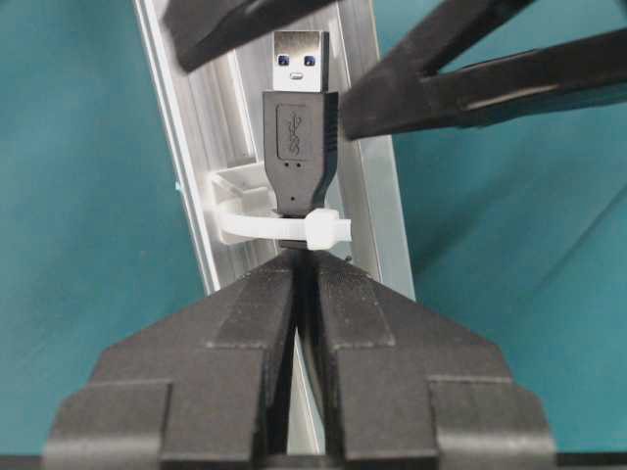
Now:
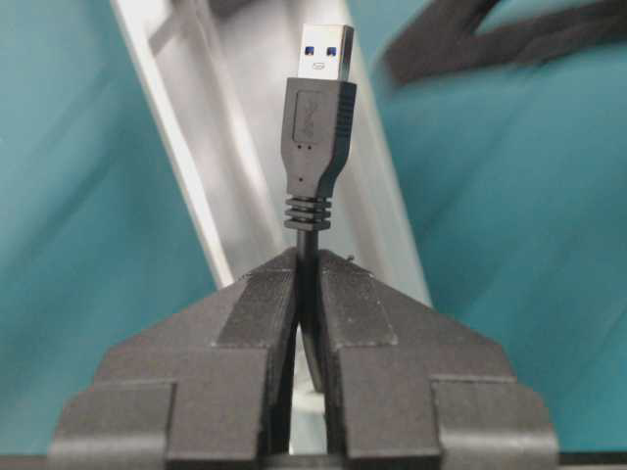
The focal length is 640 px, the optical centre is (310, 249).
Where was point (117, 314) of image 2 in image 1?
[42, 139]
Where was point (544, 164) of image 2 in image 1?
[526, 44]
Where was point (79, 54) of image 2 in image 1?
out of view
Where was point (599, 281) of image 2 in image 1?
[569, 180]
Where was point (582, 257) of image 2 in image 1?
[555, 151]
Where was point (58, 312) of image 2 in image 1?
out of view
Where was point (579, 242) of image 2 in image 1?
[554, 135]
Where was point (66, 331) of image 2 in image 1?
out of view
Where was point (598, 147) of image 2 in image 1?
[583, 34]
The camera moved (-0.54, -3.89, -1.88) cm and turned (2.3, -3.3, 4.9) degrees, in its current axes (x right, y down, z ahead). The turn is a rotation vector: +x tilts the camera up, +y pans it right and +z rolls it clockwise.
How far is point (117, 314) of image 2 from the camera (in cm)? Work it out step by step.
In image 1: (42, 139)
Lens distortion: small
Corrected for the turn = (42, 139) rotated by (-2.3, 3.3, -4.9) degrees = (79, 188)
Parallax in y = 188 − 314 = -126 px
Pixels from centre = 188 − 249 = -61 px
Depth = (focal length × move down − pixels from centre × move ahead) ÷ parallax = (640 × (-3.89) − (-61) × (-1.88)) ÷ (-126) = (-2489.6 − 114.68) ÷ (-126) = -2604.28 ÷ (-126) = 20.7 cm
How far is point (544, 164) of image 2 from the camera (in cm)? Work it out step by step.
In image 1: (526, 44)
Lens distortion: small
Corrected for the turn = (526, 44) rotated by (-2.3, 3.3, -4.9) degrees = (547, 49)
Parallax in y = 49 − 164 = -115 px
Pixels from centre = 49 − 249 = -200 px
Depth = (focal length × move down − pixels from centre × move ahead) ÷ parallax = (640 × (-3.89) − (-200) × (-1.88)) ÷ (-115) = (-2489.6 − 376) ÷ (-115) = -2865.6 ÷ (-115) = 24.9 cm
